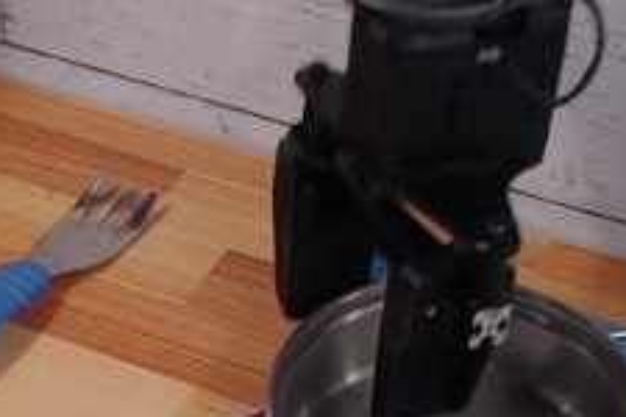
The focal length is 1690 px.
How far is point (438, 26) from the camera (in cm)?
38.7
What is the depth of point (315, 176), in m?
0.46
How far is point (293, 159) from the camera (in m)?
0.45
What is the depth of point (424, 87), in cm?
40.2
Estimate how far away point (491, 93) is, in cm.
41.1
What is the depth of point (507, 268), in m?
0.41
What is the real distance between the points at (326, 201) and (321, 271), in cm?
2.2
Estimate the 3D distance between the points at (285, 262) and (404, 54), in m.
0.09
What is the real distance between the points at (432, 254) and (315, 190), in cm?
5.3
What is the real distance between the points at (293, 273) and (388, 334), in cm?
6.0
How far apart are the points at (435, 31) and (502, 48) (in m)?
0.02
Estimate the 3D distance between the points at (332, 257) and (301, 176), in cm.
3.0
